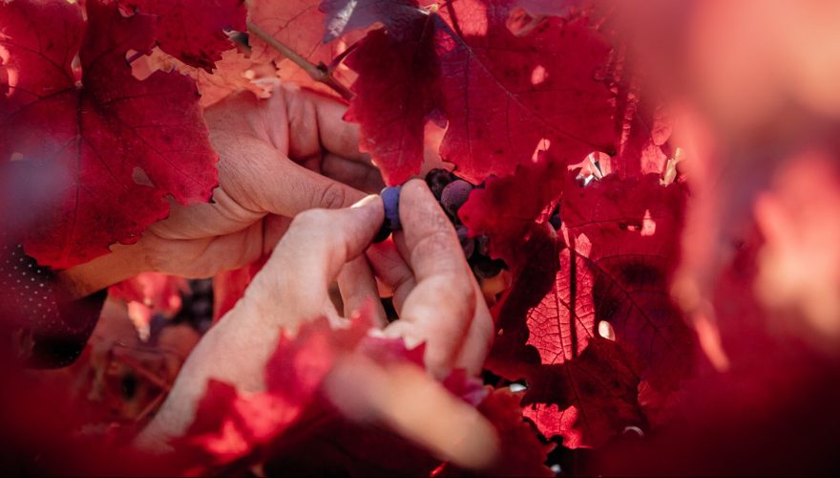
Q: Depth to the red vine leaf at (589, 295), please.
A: 33.2 cm
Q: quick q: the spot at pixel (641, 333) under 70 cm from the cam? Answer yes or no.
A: yes
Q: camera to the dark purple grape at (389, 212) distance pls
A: 34.5 cm
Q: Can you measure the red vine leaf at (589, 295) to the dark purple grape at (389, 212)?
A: 7.0 cm
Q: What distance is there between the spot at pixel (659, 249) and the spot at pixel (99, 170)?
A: 17.3 cm
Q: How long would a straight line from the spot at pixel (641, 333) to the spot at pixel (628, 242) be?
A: 2.9 cm
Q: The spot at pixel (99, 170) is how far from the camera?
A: 32.1 cm
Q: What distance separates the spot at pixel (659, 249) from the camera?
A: 32.0 cm
